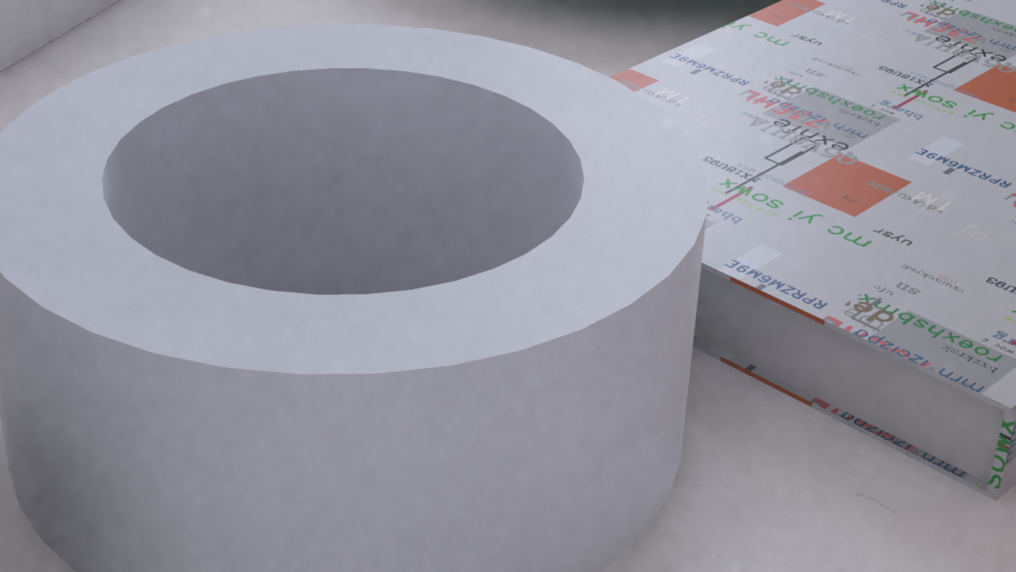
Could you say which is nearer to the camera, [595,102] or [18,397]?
[18,397]

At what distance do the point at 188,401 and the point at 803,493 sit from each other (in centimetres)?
10.8

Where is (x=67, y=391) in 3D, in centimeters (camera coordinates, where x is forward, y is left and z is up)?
(24.3, 6.2, -1.5)

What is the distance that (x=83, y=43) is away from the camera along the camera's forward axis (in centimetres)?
42.8

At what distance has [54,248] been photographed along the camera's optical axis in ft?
0.82

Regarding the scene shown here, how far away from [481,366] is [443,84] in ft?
0.29

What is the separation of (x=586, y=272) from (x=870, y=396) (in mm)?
73

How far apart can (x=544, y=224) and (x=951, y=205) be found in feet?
0.28

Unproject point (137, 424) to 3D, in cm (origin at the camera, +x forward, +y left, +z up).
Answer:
(23.7, 5.1, -1.9)

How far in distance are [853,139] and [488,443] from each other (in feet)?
0.49

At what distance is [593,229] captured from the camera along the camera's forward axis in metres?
0.26

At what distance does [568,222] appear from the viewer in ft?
0.86

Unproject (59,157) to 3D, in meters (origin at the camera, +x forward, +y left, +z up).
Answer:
(0.275, 0.071, 0.020)

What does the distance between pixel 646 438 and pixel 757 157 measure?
0.10 metres

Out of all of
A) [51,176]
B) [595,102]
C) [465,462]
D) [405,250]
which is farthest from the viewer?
[405,250]

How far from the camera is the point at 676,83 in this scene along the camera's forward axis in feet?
1.24

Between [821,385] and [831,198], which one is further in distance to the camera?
[831,198]

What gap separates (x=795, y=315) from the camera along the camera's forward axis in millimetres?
304

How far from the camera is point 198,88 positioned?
0.30 meters

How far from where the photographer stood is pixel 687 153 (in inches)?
11.15

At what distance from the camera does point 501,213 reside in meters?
0.31

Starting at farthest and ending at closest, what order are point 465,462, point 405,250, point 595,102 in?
point 405,250, point 595,102, point 465,462
